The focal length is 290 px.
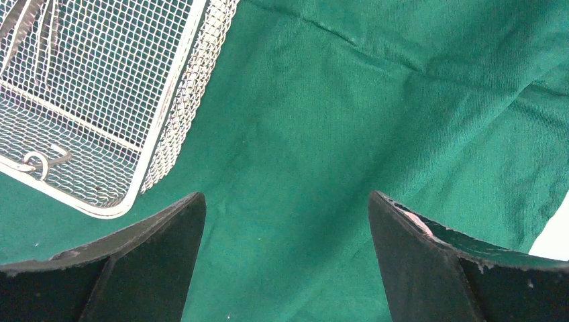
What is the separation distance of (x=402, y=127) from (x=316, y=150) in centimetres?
6.6

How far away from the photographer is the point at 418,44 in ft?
0.653

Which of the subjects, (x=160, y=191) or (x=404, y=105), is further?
(x=160, y=191)

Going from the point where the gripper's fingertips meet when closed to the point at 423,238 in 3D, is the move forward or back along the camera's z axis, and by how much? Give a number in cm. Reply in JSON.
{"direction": "back", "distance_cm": 6.2}

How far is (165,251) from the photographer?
0.100 meters

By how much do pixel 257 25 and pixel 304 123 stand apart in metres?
0.078

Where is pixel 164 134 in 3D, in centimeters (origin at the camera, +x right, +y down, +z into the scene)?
(-7.8, -1.7, 18.1)

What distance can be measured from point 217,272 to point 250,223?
61 millimetres

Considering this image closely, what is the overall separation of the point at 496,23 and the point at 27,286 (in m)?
0.255

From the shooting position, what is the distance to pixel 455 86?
191 mm

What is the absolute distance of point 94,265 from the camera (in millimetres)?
65

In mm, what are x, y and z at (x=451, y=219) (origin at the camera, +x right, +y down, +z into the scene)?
(129, 45, 228)

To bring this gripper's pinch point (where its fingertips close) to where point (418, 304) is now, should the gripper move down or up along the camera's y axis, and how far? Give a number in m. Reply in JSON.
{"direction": "down", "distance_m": 0.027}

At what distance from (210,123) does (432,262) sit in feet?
0.623

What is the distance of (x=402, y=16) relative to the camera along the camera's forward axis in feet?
0.641

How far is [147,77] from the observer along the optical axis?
0.227 m

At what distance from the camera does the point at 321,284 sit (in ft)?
0.847

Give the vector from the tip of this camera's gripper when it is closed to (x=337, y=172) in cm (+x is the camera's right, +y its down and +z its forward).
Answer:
(4.0, -1.1, 8.0)

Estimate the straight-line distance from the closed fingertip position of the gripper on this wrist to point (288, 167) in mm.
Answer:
86

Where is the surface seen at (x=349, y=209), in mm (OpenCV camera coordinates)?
(49, 39, 235)

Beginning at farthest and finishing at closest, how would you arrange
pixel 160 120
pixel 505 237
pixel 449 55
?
pixel 505 237 → pixel 449 55 → pixel 160 120

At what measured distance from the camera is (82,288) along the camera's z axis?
60mm

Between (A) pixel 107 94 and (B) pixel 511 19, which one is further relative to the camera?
(A) pixel 107 94

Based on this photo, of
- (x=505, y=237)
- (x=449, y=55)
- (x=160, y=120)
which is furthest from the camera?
(x=505, y=237)

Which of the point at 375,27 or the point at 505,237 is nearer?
the point at 375,27

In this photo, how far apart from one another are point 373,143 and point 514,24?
11.6cm

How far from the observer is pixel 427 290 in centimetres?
8.6
